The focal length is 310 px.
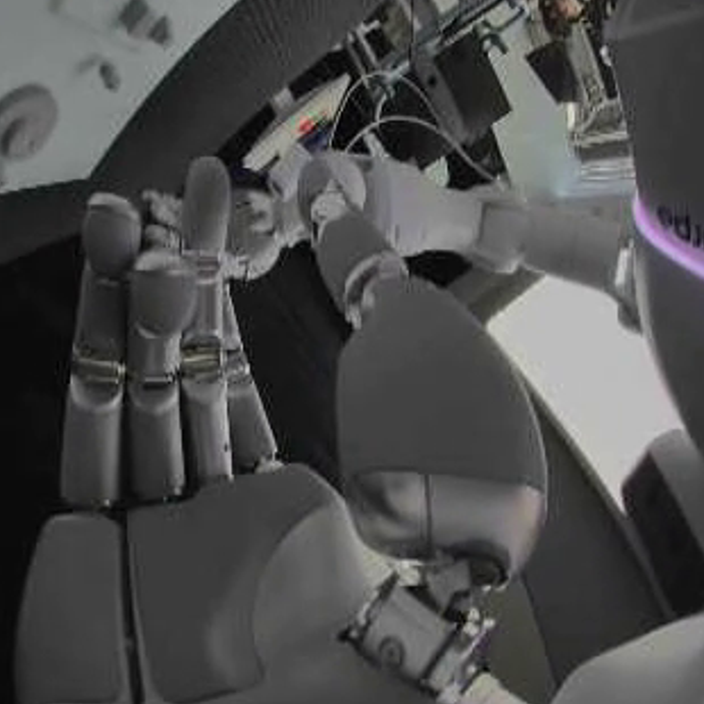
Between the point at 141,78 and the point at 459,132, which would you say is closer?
the point at 141,78

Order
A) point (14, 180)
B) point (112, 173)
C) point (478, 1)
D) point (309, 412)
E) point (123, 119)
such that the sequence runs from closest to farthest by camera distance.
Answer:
point (14, 180) → point (123, 119) → point (112, 173) → point (478, 1) → point (309, 412)

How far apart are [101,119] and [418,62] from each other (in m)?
1.144

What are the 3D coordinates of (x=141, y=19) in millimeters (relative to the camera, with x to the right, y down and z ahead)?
(-147, -197, 130)

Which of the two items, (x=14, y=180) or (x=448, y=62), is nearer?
(x=14, y=180)

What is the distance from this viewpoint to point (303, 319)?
218.4 cm

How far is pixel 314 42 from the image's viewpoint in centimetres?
41.3

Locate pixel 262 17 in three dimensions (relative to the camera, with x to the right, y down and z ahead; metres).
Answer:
(-0.087, -0.303, 0.247)

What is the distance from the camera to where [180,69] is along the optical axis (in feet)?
0.734

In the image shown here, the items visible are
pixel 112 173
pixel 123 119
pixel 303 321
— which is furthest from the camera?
pixel 303 321

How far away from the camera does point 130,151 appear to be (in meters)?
0.280

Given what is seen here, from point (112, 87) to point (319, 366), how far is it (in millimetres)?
1952

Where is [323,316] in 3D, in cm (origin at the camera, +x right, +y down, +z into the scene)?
(-23.2, -23.4, 252.7)

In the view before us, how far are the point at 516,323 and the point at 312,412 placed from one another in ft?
5.080

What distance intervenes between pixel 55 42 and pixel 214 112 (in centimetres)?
33.7

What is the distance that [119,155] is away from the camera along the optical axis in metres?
0.268

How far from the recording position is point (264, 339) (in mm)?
1669

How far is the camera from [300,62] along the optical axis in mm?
453

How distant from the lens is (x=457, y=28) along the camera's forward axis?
0.887 metres

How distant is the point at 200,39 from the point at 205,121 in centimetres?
20.6

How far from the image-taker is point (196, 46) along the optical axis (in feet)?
0.693

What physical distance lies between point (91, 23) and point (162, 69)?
0.115 meters

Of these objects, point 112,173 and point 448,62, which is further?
point 448,62
